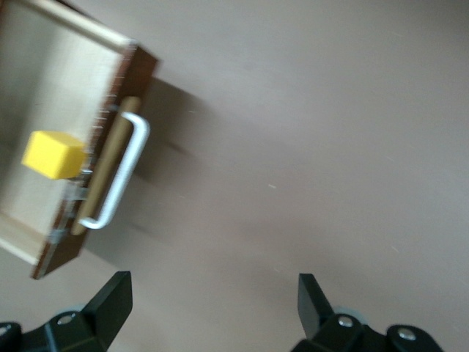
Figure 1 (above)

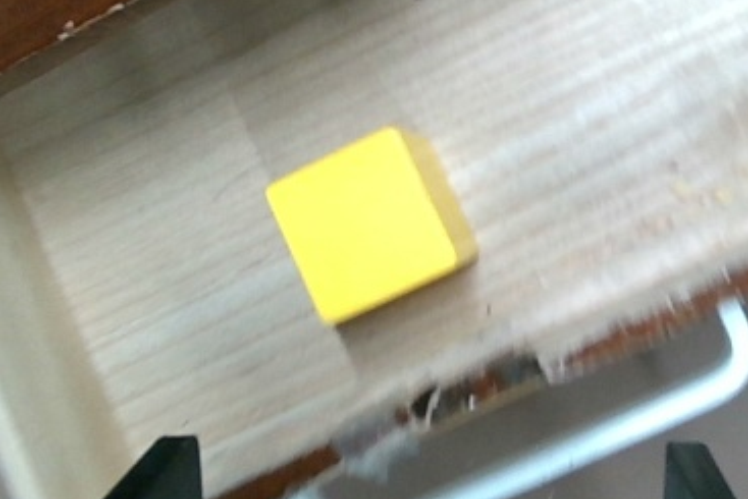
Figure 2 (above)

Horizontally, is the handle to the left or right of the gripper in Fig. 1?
Left

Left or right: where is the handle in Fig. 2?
Right

